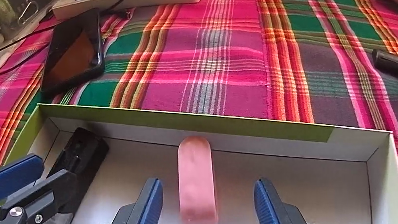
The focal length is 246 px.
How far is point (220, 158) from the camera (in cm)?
15.2
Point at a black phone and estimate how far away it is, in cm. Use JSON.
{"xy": [74, 52], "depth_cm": 24.0}
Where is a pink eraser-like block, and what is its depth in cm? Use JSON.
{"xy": [197, 186], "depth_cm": 12.0}
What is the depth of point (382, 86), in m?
0.172
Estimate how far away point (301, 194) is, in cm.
13.2
